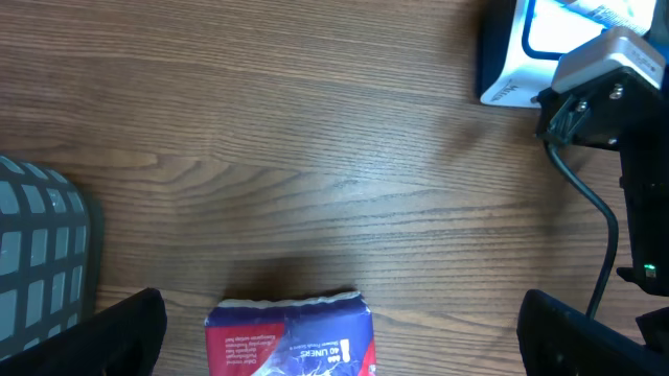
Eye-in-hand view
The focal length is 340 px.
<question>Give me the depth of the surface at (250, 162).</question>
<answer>32.2 cm</answer>
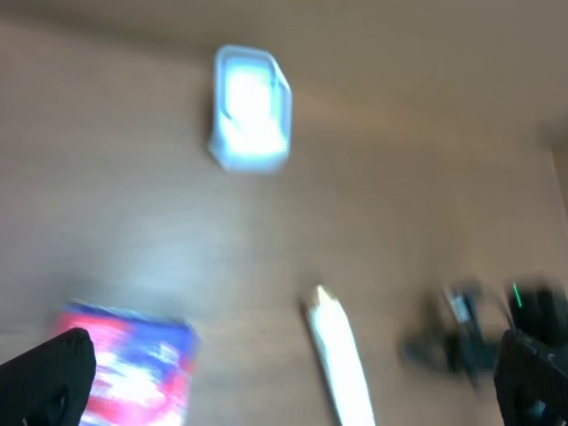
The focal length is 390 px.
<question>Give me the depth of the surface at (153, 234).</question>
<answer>48.5 cm</answer>
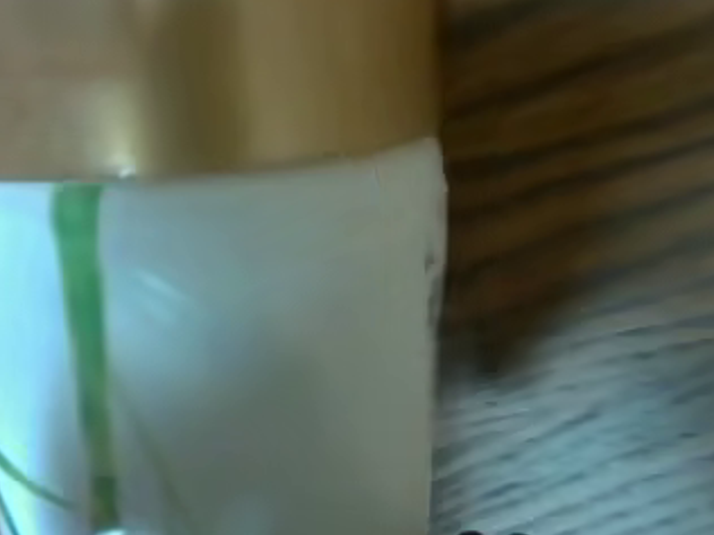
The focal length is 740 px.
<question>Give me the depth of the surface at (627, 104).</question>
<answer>9.4 cm</answer>
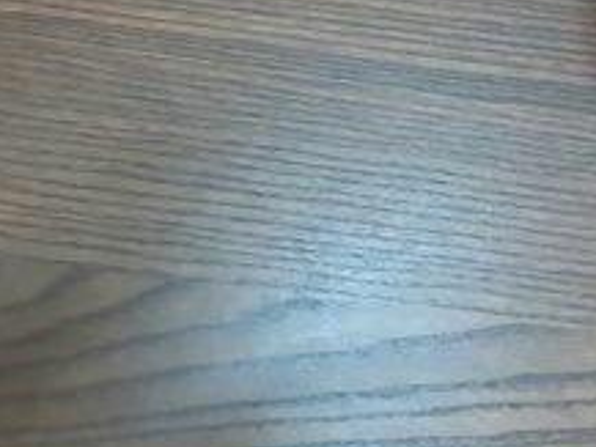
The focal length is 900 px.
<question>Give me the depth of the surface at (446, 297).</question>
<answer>33.6 cm</answer>
